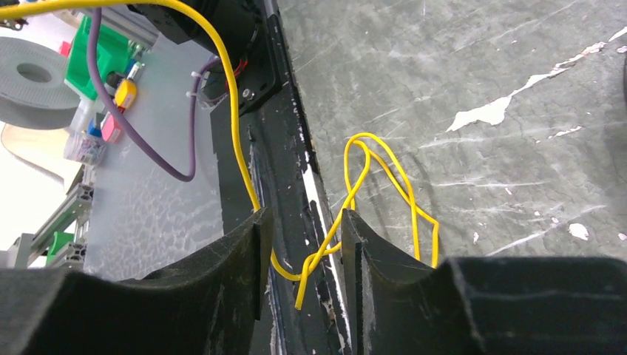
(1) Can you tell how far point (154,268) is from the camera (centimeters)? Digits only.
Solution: 38.8
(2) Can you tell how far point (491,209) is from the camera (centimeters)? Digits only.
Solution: 18.1
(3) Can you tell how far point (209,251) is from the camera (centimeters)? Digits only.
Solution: 9.2
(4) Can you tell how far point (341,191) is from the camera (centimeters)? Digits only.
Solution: 24.9
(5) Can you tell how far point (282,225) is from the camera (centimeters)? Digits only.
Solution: 27.7
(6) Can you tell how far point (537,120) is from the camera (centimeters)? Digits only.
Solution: 17.8
